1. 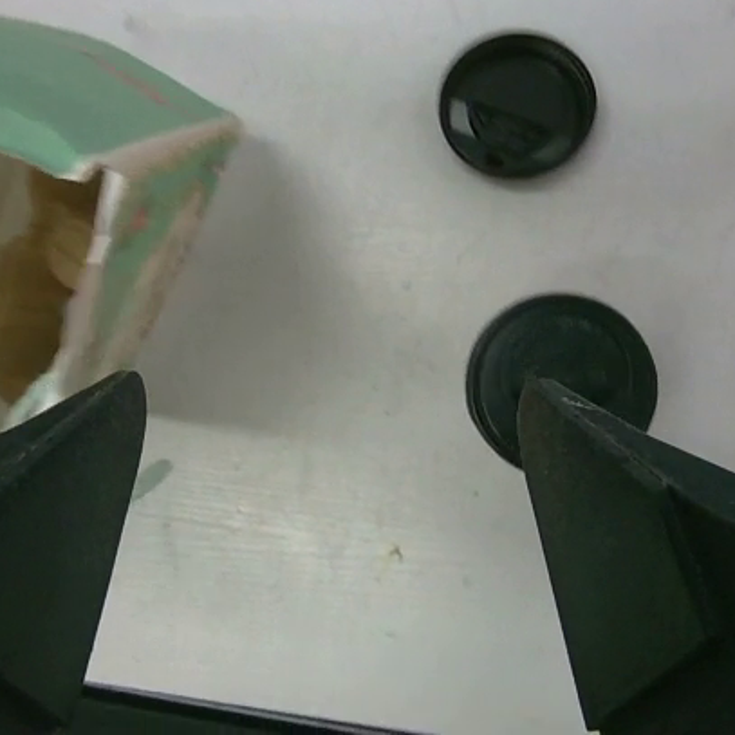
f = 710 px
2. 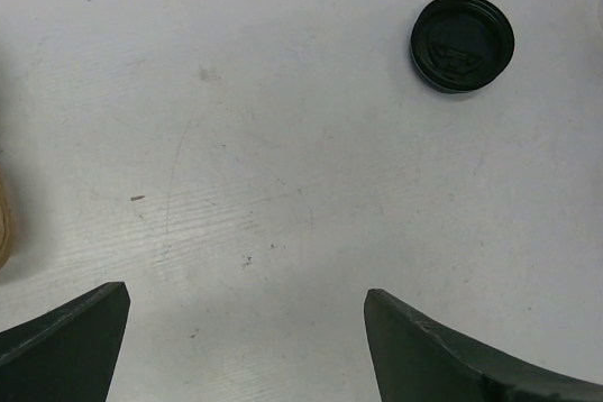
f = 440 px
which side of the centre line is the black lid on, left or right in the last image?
right
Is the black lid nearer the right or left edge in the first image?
right
